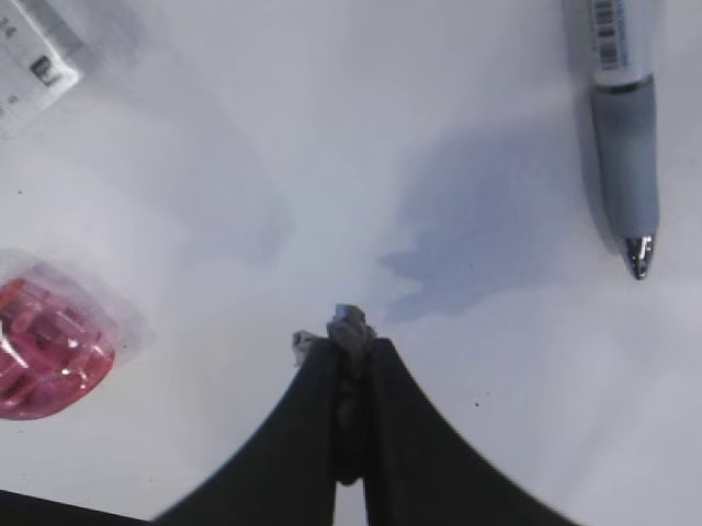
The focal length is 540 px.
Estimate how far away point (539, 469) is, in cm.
19.8
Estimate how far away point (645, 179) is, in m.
0.13
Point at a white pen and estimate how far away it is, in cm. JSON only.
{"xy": [620, 22], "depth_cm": 10.9}
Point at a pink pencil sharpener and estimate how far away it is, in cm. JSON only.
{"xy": [57, 342], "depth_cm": 15.1}
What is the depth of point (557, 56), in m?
0.12
